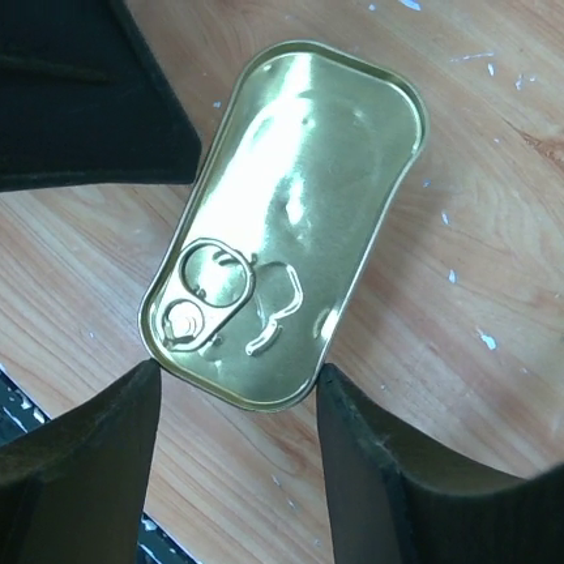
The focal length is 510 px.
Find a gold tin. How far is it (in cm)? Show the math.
Location: (323, 131)
Edge pixels: (203, 389), (355, 59)
Size in pixels = sqrt((355 - 203)^2 + (389 - 59)^2) = 363 px
Actual size: about 9.9 cm
Depth = focal length * actual size / size in pixels = 510 * 9.9 / 363 = 13.9 cm
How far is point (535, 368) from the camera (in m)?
0.18
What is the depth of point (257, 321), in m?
0.14
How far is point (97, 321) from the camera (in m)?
0.20
